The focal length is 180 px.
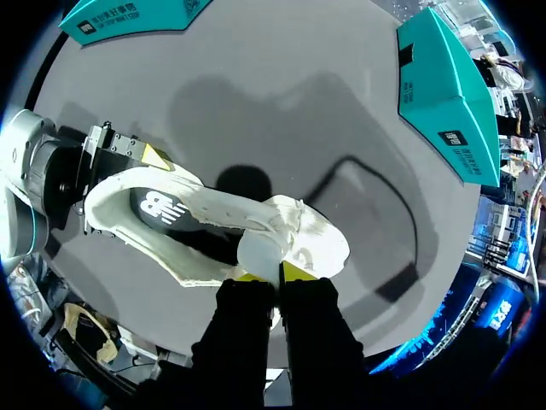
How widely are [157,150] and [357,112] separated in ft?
0.964

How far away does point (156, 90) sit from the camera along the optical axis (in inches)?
7.26

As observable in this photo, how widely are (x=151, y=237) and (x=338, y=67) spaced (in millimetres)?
346

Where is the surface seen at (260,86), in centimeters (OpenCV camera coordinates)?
(-2.2, -14.7, 21.1)

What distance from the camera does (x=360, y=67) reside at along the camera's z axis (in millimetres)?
228

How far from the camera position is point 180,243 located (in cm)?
18.4

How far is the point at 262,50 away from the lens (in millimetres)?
202

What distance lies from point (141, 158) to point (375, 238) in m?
0.353

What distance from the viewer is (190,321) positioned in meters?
0.238

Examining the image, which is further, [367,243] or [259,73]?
[367,243]

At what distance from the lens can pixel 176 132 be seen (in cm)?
20.1

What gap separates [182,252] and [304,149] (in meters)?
0.195

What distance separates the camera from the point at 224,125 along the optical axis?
8.31 inches

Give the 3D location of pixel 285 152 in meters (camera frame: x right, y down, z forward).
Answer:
(0.011, -0.057, 0.228)

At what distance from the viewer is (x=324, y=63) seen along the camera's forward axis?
0.717 ft

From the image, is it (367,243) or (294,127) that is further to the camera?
(367,243)

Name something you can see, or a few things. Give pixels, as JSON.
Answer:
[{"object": "shoe tongue", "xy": [260, 252]}]
